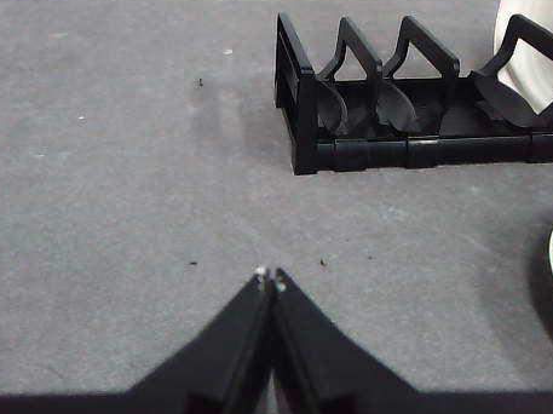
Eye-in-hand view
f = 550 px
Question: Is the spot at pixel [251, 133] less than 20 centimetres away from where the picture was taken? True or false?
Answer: False.

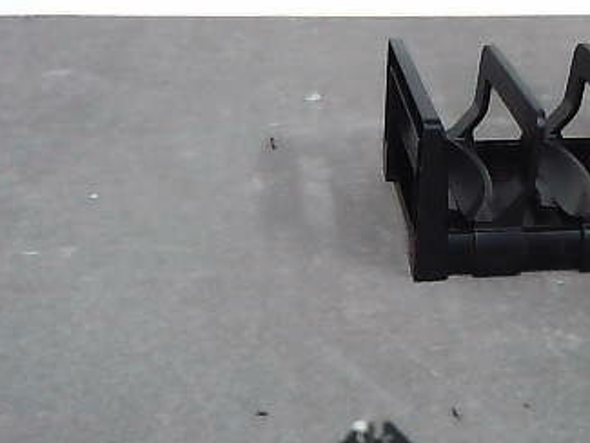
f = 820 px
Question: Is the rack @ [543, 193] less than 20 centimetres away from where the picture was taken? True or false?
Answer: False.

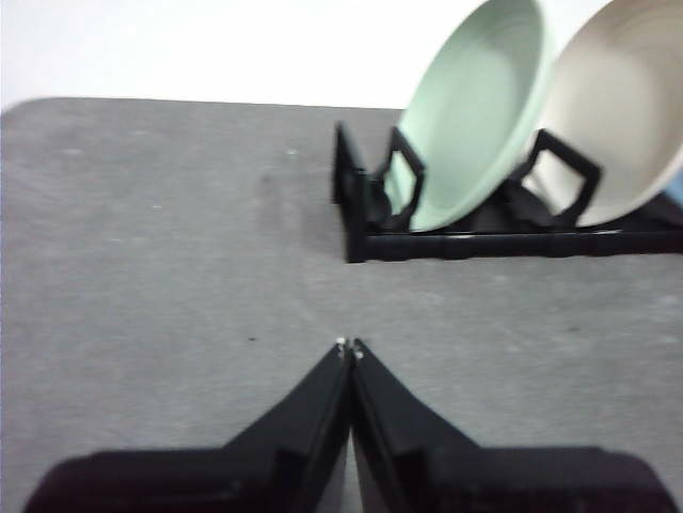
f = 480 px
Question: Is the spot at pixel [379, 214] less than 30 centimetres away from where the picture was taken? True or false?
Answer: False.

